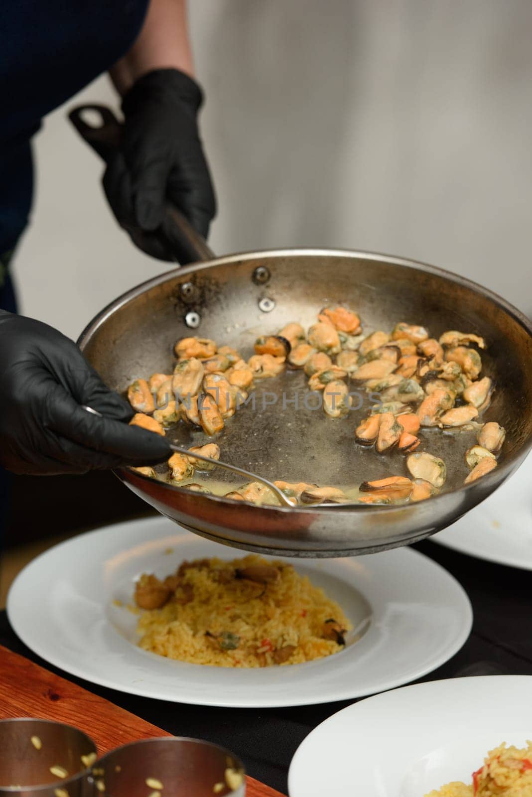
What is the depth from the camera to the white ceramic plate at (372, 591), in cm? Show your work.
Opposite edges: (8, 591), (461, 646)
Actual size across the line of sight ≈ 28.9 cm
Apparent size = √((461 - 8)² + (646 - 591)²) = 456 px
Focal length ≈ 2130 px
Depth = focal length · actual size / apparent size = 2130 · 28.9 / 456 = 135.0 cm
